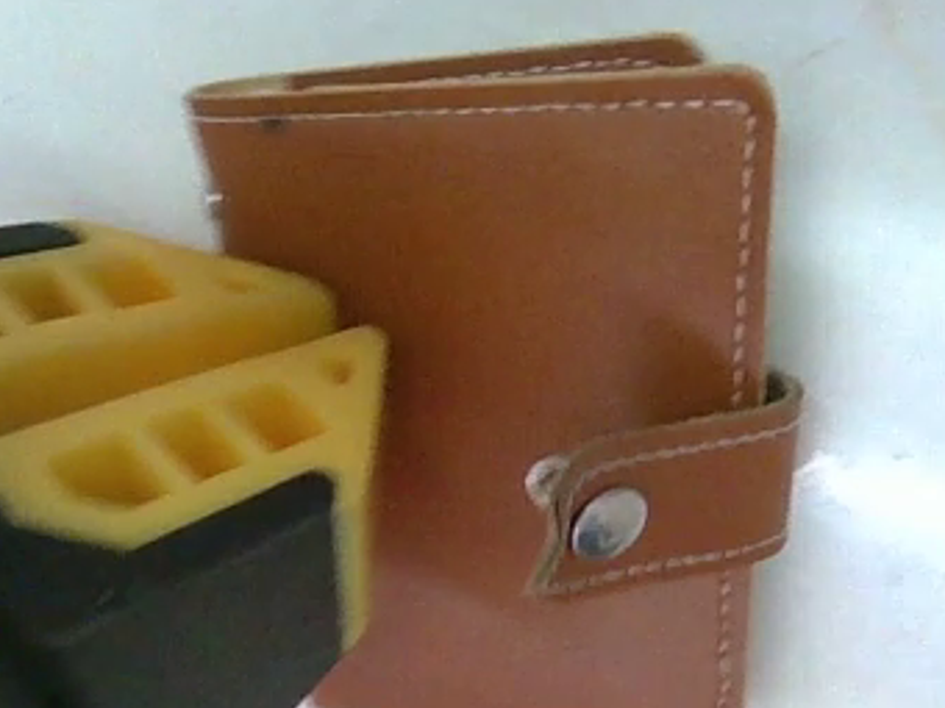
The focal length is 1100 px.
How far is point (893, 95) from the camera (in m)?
0.125
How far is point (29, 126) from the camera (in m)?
0.182
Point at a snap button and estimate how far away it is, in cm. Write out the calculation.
Location: (607, 528)
Edges: (578, 555), (639, 495)
Size in pixels = sqrt((639 - 578)**2 + (555 - 495)**2) = 86 px
Actual size ~ 1.0 cm
Depth = focal length * actual size / size in pixels = 1100 * 1.0 / 86 = 12.8 cm
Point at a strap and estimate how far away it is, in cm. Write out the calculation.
Location: (668, 501)
Edges: (542, 553), (793, 456)
Size in pixels = sqrt((793 - 542)**2 + (553 - 456)**2) = 269 px
Actual size ~ 3.3 cm
Depth = focal length * actual size / size in pixels = 1100 * 3.3 / 269 = 13.5 cm
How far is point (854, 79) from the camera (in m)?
0.126
